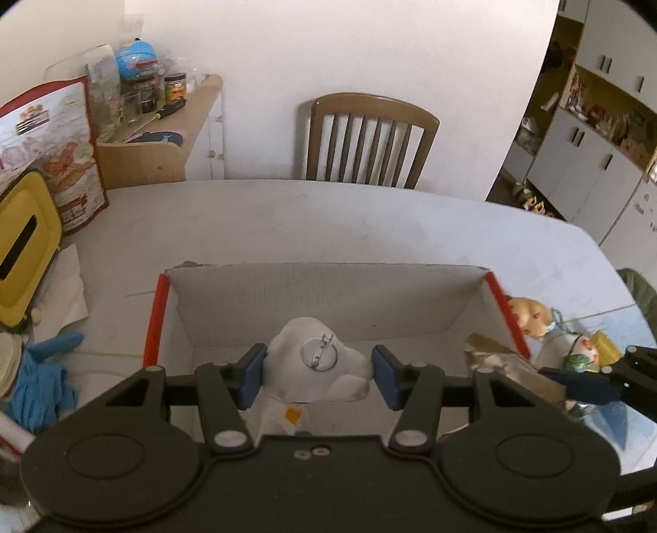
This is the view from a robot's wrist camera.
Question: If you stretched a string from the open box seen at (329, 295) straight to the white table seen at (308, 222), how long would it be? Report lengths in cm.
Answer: 20.3 cm.

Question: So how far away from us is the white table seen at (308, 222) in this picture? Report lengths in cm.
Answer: 42.8 cm.

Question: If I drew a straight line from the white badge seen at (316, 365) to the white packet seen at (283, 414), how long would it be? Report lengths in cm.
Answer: 9.7 cm.

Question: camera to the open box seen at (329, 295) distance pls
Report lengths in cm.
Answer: 25.1 cm.

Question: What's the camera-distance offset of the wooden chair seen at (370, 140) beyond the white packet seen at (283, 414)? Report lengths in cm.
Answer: 80.8 cm.

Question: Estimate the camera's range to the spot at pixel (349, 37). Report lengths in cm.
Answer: 77.7 cm.

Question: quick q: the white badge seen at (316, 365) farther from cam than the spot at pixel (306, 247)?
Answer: No.

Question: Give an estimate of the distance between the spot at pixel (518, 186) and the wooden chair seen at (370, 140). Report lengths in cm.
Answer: 202.5 cm.

